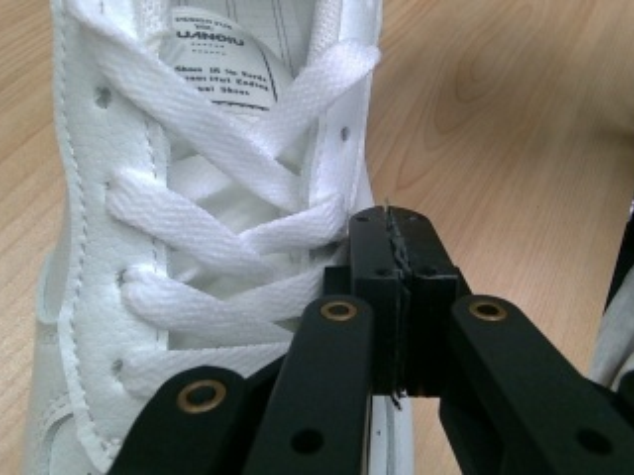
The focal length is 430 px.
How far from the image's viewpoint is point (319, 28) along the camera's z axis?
0.118 meters

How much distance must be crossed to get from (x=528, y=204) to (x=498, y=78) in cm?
8.3

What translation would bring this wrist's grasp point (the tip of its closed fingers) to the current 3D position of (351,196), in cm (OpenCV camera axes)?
(-0.7, -1.3, 0.7)

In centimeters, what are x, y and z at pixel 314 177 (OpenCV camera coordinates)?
(-0.1, -1.5, 10.6)

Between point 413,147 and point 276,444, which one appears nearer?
point 276,444

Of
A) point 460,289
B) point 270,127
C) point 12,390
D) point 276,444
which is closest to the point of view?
point 276,444

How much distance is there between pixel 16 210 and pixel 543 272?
225 mm

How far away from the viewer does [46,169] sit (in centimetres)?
15.4

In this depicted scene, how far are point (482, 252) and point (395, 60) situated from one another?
0.112m

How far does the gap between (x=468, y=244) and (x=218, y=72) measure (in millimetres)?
138

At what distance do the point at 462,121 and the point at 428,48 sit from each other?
0.049m

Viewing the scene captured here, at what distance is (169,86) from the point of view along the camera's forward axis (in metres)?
0.086

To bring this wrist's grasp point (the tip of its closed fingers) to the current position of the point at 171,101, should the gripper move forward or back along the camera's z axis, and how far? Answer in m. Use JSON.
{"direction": "back", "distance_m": 0.024}

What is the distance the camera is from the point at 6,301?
0.137 meters

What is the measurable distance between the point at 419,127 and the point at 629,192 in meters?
0.151

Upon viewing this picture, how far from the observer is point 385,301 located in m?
0.079

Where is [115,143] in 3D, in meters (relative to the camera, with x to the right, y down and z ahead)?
(-0.040, -0.019, 0.088)

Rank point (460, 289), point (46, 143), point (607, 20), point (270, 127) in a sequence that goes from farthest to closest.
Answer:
point (607, 20) → point (46, 143) → point (270, 127) → point (460, 289)

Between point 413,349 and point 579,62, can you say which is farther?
point 579,62

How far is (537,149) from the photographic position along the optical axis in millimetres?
242

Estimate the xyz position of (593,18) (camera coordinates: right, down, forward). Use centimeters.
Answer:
(21.1, -16.7, 31.3)

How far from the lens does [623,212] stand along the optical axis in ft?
0.812

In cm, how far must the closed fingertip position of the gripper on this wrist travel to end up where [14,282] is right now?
11.5

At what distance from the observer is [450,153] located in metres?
0.218

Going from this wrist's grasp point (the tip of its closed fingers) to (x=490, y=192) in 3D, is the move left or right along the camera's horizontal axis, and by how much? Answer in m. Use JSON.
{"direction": "right", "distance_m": 0.073}

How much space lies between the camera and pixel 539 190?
231 millimetres

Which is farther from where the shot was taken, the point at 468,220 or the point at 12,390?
the point at 468,220
